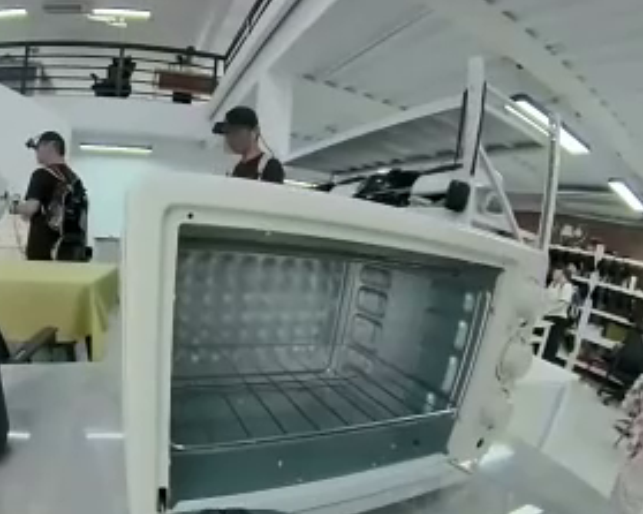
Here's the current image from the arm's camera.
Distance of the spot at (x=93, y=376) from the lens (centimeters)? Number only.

44.4

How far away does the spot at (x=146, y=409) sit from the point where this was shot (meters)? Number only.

0.172

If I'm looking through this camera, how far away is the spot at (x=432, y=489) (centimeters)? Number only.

32.3

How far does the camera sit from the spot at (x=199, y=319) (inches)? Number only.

16.8

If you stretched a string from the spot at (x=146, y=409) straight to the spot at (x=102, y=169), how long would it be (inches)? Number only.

224.9

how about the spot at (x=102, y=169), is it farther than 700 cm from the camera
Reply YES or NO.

NO

